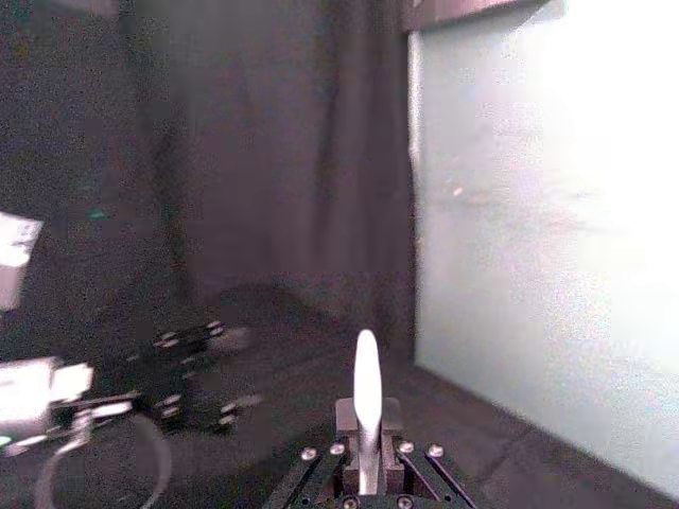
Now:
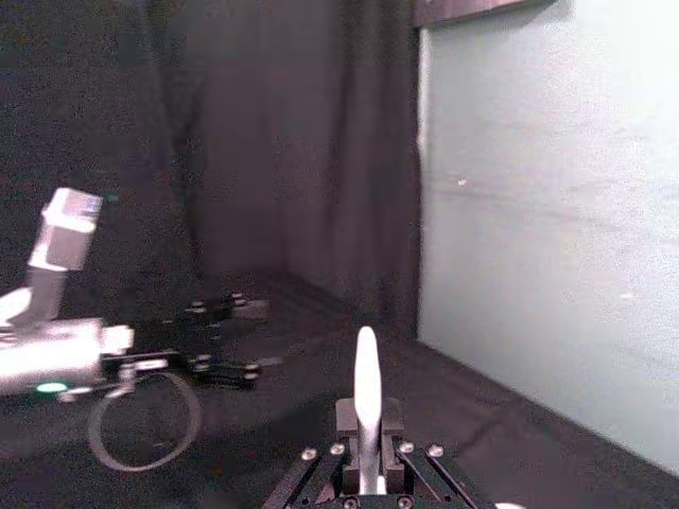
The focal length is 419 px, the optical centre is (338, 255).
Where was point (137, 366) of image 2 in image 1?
[94, 413]
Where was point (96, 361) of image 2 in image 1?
[44, 409]
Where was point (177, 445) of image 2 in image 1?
[144, 499]
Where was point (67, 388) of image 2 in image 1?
[13, 441]
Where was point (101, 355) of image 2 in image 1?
[50, 403]
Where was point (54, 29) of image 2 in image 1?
[19, 38]
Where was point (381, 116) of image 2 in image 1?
[371, 124]
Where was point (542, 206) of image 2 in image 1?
[543, 214]
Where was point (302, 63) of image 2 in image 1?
[287, 71]
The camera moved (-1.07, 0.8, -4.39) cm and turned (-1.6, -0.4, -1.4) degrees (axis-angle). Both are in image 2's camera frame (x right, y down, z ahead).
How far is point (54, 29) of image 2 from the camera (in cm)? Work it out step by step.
Same point in image 1: (19, 38)
Lens distortion: small
Without the rotation = (19, 38) rotated by (1.6, 0.4, 1.4) degrees = (24, 16)
Parallax in x = 24 - 54 = -30 px
Pixels from centre = 24 - 338 = -314 px
Depth = (focal length * move right - pixels from centre * move ahead) / parallax = (419 * (-1.07) - (-314) * (-4.39)) / (-30) = (-448.33 - 1378.46) / (-30) = -1826.79 / (-30) = 60.9 cm
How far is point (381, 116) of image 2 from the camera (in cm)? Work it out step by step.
Same point in image 1: (371, 124)
Lens distortion: small
Without the rotation = (371, 124) rotated by (1.6, 0.4, 1.4) degrees = (378, 112)
Parallax in y = 112 - 116 = -4 px, too small to triangulate
Depth by eye ≈ 85.8 cm
